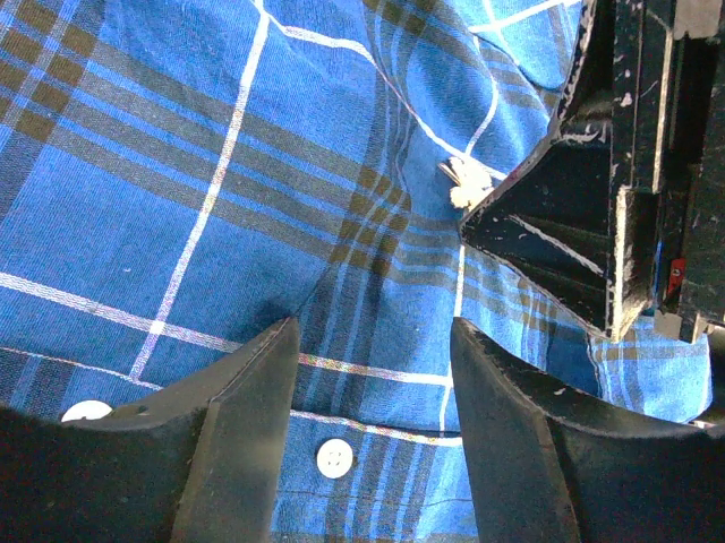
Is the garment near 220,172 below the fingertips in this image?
No.
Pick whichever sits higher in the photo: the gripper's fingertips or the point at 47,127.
The point at 47,127.
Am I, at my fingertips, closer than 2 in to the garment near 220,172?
No.
